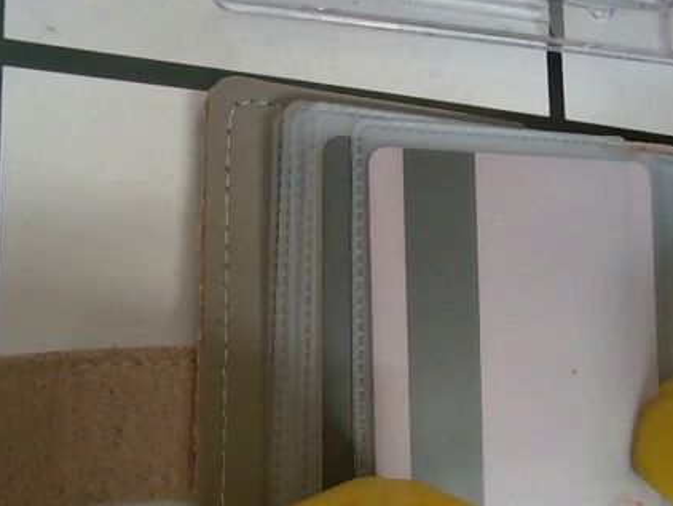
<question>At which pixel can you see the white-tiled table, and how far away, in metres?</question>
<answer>x=90, y=182, 0.09m</answer>
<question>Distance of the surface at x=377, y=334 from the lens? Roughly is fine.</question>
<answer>0.10m.</answer>
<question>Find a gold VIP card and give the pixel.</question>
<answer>No gold VIP card in view.</answer>
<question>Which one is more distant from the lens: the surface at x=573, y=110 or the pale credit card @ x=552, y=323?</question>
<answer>The surface at x=573, y=110.</answer>
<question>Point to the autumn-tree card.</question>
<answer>Can't see any autumn-tree card.</answer>
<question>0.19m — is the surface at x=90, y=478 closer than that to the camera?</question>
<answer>Yep.</answer>
